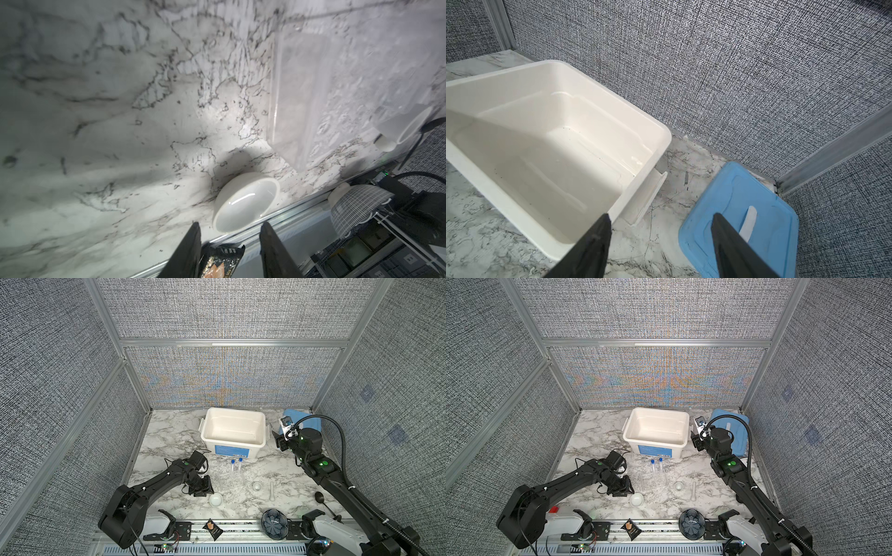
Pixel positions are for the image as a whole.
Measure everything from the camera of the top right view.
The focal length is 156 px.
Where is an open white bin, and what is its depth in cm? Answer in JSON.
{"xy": [663, 134], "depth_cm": 30.7}
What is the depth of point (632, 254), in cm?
30.3
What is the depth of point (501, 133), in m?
0.340
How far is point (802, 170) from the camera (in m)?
0.505
